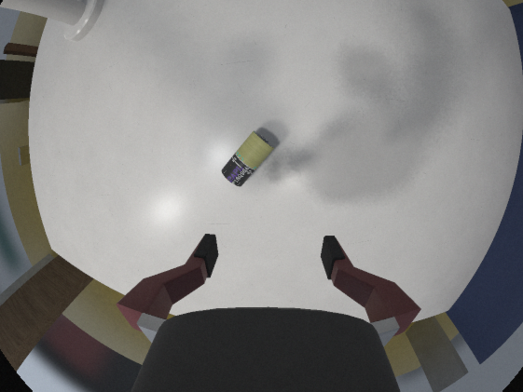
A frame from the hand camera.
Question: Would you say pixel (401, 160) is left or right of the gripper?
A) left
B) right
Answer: B

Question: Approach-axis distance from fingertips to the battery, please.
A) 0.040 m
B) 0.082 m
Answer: B

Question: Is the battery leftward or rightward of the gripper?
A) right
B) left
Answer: B

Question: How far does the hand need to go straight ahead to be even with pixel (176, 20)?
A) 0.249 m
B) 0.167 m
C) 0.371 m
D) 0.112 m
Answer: D

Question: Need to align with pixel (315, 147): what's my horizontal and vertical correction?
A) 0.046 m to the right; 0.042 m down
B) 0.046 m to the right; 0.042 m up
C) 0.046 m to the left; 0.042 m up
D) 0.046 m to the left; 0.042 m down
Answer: B

